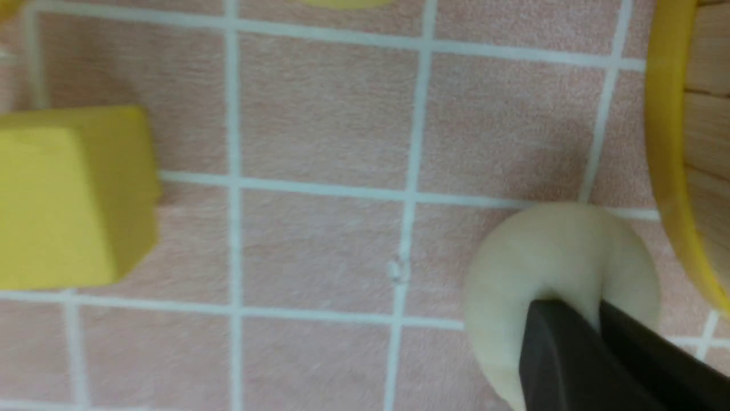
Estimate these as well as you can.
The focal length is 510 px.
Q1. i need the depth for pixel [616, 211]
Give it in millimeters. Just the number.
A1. 145

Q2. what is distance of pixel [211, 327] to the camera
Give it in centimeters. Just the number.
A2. 15.6

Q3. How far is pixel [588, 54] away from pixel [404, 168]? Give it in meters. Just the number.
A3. 0.055

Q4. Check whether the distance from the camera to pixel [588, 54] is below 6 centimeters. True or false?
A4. False.

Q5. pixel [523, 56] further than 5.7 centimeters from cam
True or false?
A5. True.

